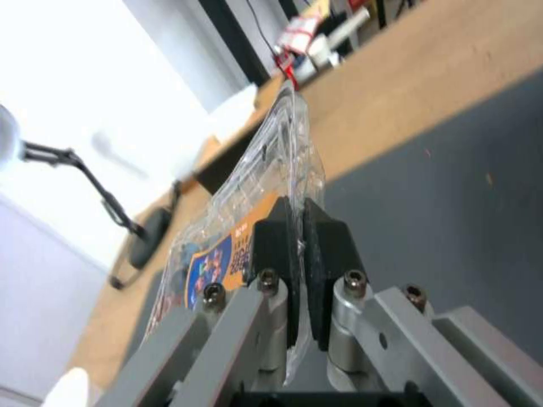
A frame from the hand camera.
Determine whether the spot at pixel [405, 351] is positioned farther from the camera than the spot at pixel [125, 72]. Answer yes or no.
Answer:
no
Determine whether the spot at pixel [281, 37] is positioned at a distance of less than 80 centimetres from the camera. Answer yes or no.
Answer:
no
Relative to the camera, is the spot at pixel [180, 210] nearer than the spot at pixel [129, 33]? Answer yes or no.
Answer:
no
